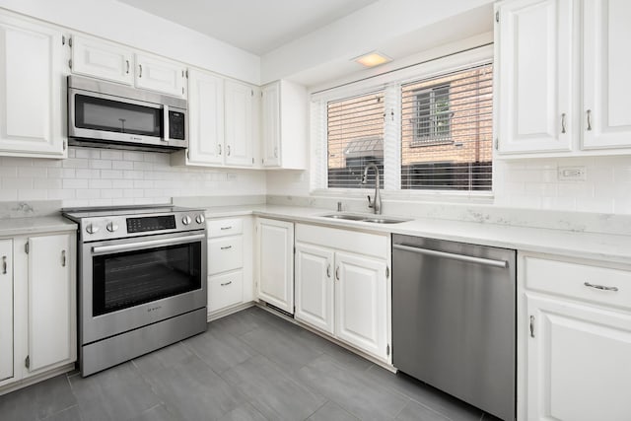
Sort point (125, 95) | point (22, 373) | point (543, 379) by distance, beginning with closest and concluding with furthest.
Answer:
point (543, 379) → point (22, 373) → point (125, 95)

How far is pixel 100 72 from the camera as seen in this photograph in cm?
238

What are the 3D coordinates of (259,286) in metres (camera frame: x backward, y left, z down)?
(-3.16, 0.54, 0.74)

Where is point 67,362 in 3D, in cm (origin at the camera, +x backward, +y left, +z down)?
(-208, 158, 97)

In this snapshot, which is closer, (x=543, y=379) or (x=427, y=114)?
(x=543, y=379)

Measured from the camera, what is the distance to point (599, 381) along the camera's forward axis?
1359mm

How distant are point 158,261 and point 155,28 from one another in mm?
1892

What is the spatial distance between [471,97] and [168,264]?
2590 mm

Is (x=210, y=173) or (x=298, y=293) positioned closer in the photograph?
(x=298, y=293)

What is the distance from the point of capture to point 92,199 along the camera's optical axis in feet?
8.75

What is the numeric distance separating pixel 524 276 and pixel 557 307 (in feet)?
0.57

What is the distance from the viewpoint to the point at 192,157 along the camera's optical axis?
2.94 metres

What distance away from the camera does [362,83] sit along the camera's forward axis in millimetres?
3004

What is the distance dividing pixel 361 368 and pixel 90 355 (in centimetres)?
175

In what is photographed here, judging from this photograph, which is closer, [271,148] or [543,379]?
[543,379]

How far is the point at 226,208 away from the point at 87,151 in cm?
124

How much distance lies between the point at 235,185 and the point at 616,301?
128 inches

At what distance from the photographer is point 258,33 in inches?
116

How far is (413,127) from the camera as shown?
2.72 m

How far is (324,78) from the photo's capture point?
10.5 ft

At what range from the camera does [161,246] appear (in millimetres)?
2400

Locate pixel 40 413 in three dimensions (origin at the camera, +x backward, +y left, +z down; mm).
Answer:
(-1729, 1460, 1080)

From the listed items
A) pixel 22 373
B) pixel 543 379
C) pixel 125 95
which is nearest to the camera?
pixel 543 379
